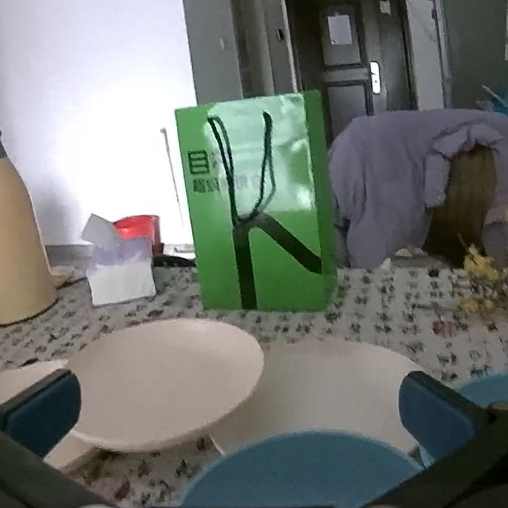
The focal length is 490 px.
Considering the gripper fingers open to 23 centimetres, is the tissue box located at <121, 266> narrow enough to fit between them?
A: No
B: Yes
B: Yes
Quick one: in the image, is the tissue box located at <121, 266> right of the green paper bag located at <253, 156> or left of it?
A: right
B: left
B: left
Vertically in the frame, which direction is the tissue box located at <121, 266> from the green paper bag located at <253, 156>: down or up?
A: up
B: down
B: down
